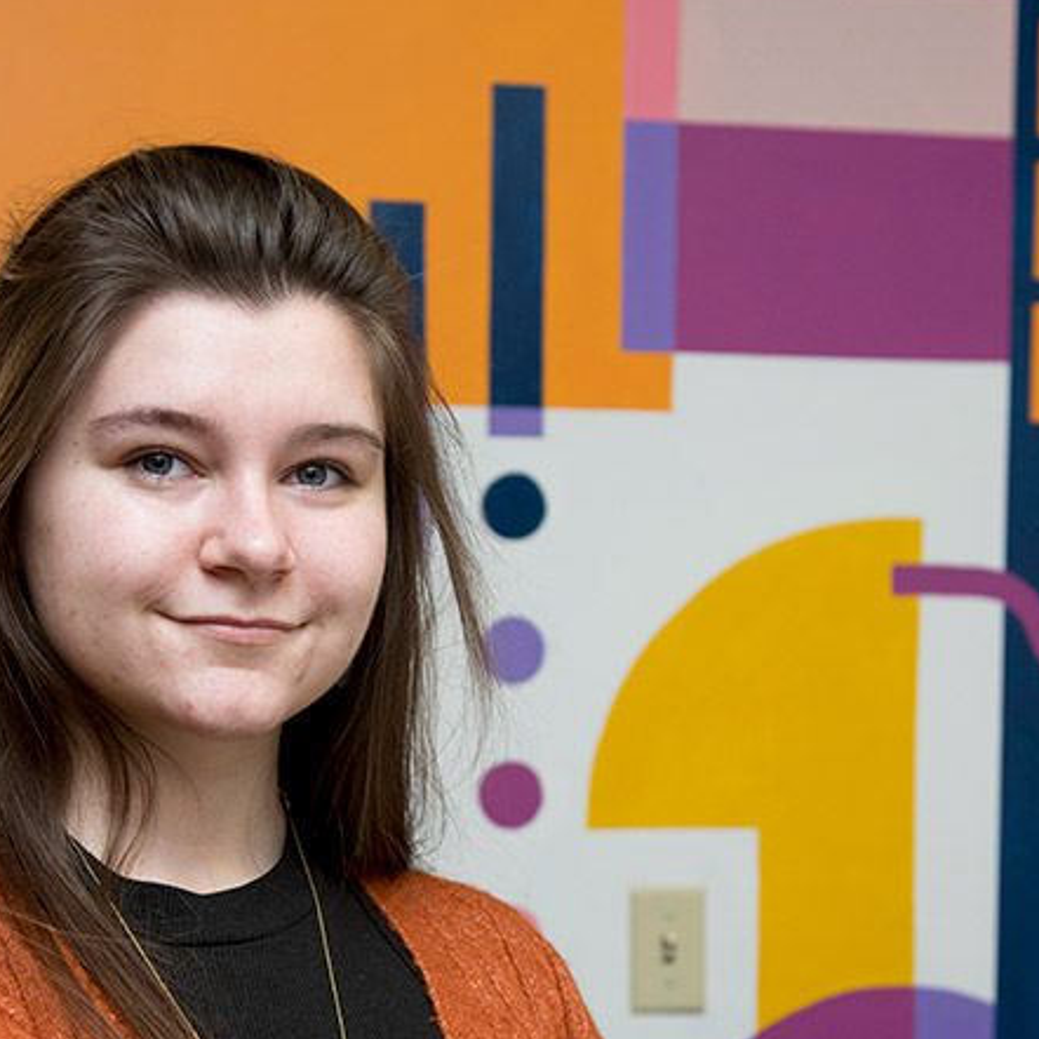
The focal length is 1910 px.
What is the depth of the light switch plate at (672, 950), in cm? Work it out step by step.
Edge pixels: (667, 888), (667, 1013)
True span: about 11.5 cm
Span in pixels = 1013 - 888 = 125 px
Depth = focal length * true span / span in pixels = 1910 * 11.5 / 125 = 175.7 cm
